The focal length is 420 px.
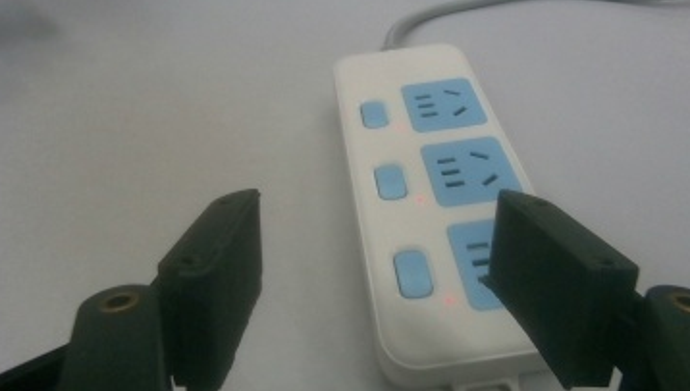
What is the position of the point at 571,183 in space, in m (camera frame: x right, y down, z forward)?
(0.109, -0.006, 0.202)

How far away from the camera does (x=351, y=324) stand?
168 millimetres

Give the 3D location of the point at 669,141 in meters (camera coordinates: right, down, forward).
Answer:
(0.166, -0.028, 0.213)

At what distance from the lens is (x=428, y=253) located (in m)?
0.152

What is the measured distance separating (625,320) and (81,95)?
0.308m

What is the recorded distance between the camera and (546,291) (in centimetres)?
7.9

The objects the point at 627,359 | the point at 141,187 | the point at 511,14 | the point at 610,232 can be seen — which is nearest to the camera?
the point at 627,359

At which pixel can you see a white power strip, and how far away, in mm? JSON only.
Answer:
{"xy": [434, 220], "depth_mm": 160}

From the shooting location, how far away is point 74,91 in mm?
273

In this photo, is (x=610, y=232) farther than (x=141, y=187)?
No

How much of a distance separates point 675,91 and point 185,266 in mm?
279

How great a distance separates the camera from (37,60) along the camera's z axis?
297mm

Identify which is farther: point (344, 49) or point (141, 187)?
point (344, 49)

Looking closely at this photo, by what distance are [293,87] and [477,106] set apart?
0.381 feet

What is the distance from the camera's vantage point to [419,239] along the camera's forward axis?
15.6 centimetres

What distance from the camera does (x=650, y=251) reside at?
7.03 inches

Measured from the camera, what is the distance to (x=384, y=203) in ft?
0.550

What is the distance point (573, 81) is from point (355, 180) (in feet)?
0.520
